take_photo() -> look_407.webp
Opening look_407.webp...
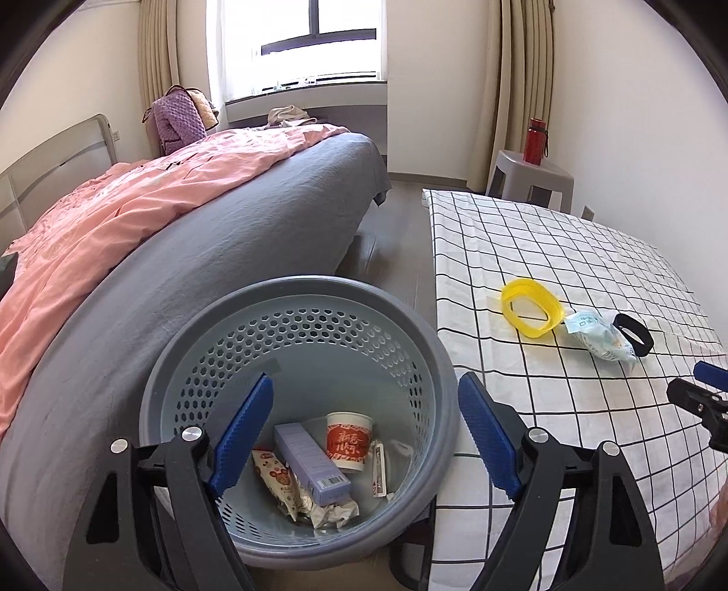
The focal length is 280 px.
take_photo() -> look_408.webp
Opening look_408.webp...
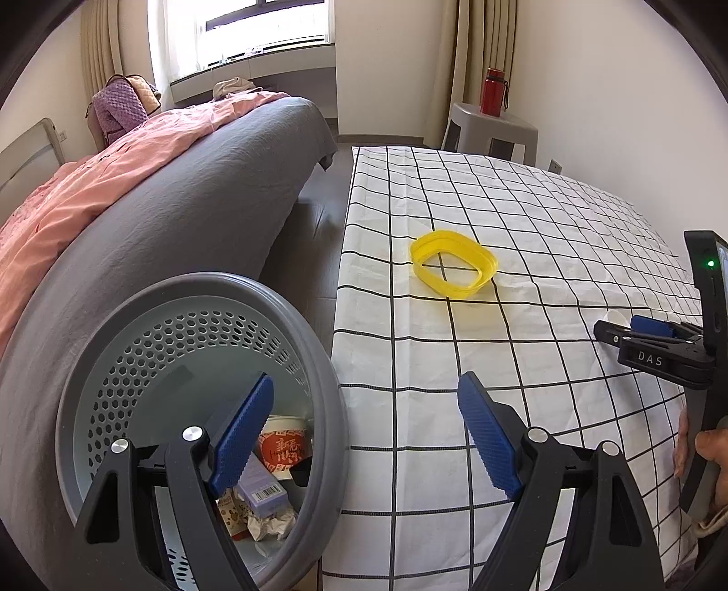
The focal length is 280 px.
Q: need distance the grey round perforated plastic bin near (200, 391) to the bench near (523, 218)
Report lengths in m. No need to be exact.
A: 0.46 m
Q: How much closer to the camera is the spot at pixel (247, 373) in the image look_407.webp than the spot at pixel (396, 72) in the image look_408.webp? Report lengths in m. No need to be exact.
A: 0.94 m
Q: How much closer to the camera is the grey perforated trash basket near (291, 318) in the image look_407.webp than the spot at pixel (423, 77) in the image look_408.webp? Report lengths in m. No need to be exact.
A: 0.95 m
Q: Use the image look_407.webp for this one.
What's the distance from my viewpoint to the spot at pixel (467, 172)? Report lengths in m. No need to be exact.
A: 1.72 m
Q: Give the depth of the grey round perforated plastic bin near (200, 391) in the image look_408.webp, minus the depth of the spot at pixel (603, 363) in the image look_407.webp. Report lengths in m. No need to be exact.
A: 0.08 m
